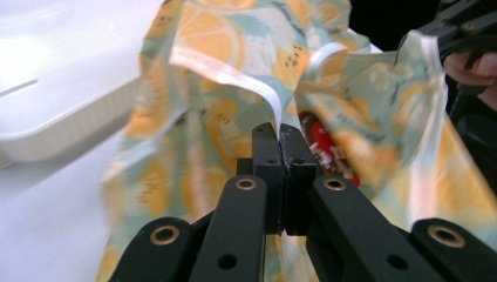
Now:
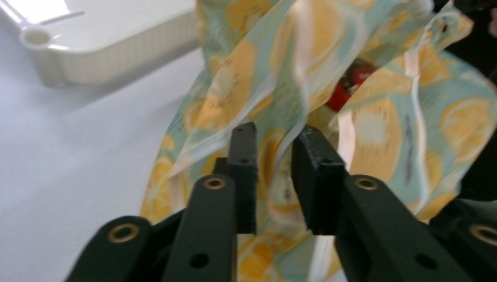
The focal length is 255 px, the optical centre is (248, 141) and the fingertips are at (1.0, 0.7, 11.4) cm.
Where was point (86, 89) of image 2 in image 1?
[35, 167]
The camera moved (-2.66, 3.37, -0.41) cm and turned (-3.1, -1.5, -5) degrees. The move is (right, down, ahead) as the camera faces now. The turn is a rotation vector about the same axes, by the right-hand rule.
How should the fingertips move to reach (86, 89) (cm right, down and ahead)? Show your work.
In image 1: (35, 167)
Lens distortion: small
Without the rotation = (35, 167) rotated by (3.1, 1.5, 5) degrees = (46, 135)
Shift in y = 135 − 89 = 46 px
Pixels from centre = 135 − 141 = -6 px
Depth = (focal length × move down − pixels from centre × move ahead) ÷ shift = (255 × 3.37 − (-6) × (-0.41)) ÷ 46 = (859.35 − 2.46) ÷ 46 = 856.89 ÷ 46 = 18.6 cm
Right of the camera ≈ -12.0 cm
Down from the camera ≈ -3.8 cm
From the fingertips = (right, down, depth) − fingertips = (-12.0, -3.8, 18.6) − (1.0, 0.7, 11.4) = (-13.0, -4.5, 7.2) cm
Would closing now pinch that exact spot? no
